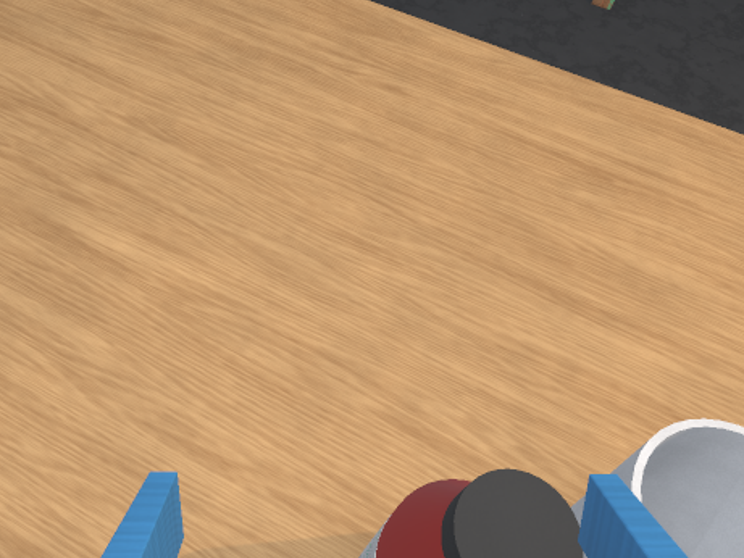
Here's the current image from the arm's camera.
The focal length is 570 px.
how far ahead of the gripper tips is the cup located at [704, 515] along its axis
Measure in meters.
Approximately 0.106 meters.

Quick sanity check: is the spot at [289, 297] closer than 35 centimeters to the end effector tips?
yes

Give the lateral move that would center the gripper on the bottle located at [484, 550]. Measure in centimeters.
It's 2.5 centimeters right.

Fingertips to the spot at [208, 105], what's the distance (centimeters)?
The spot at [208, 105] is 38.8 centimeters away.

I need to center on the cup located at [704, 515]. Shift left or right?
right

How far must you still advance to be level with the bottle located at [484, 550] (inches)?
Something like 0.5 inches.

